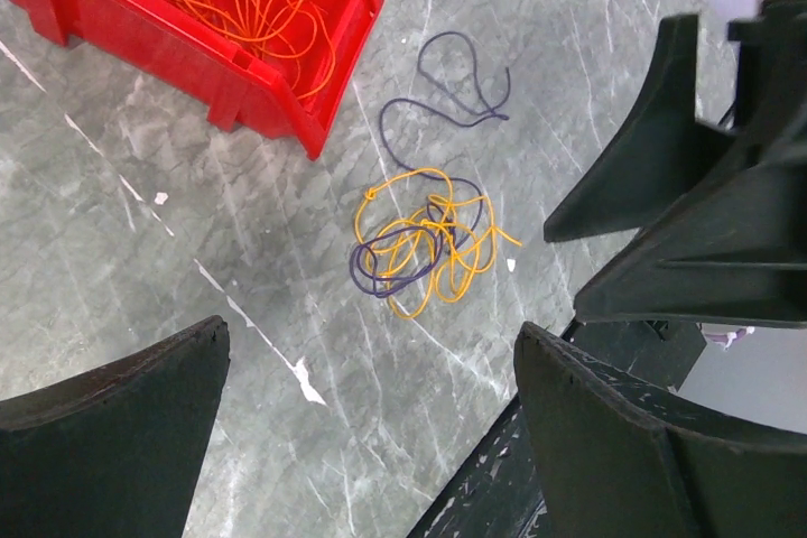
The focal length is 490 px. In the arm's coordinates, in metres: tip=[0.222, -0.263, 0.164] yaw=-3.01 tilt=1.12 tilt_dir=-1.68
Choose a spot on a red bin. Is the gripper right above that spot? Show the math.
Red bin: pixel (139, 39)
Where the gripper would land: (265, 341)
Gap right in the picture: about -0.079 m
Gap up in the picture: about 0.144 m
Picture right, in the arm's axes = (cos(yaw), sin(yaw)) = (cos(-3.01), sin(-3.01)) = (-0.991, -0.131)
Picture up, in the arm's axes = (-sin(yaw), cos(yaw)) = (0.131, -0.991)
Move = gap right * picture right + gap up * picture up = -0.079 * (-0.991, -0.131) + 0.144 * (0.131, -0.991) = (0.097, -0.132) m
Target = tip + move = (0.222, -0.263) + (0.097, -0.132) = (0.319, -0.395) m
Length of the move = sqrt(0.097^2 + (-0.132)^2) = 0.164 m
Lined up (within 0.02 m)? 0.164 >= 0.02, so no
